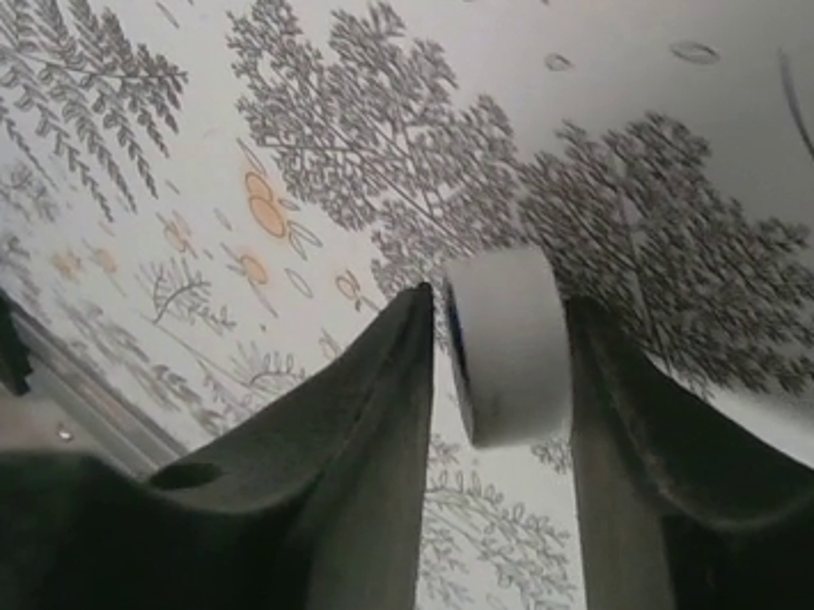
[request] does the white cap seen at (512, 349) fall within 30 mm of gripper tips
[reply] yep
